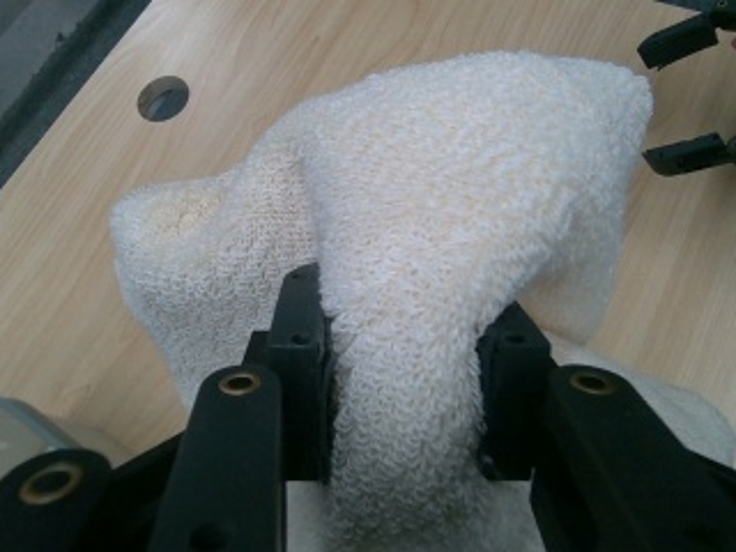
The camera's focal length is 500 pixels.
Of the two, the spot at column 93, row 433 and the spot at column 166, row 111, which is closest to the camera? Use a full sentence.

Of the spot at column 166, row 111 and the spot at column 93, row 433, the one nearer the lens is the spot at column 93, row 433.

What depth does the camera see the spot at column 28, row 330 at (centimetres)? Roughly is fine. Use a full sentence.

Along the camera's viewing axis, the spot at column 28, row 330 is 36 cm out.

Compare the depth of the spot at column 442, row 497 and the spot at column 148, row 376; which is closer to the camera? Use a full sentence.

Of the spot at column 148, row 376 and the spot at column 442, row 497, the one nearer the lens is the spot at column 442, row 497.

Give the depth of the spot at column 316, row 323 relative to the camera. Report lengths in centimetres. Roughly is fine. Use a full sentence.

Looking through the camera, the spot at column 316, row 323 is about 8 cm away.

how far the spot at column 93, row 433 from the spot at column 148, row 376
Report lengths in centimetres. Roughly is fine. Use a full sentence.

The direct distance between the spot at column 93, row 433 and the spot at column 148, row 376 works out to 5 cm.

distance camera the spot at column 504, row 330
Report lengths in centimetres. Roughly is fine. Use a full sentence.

From where the picture was taken, the spot at column 504, row 330 is about 8 cm away.

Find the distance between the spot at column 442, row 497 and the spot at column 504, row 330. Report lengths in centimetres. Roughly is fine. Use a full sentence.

The distance of the spot at column 442, row 497 from the spot at column 504, row 330 is about 3 cm.

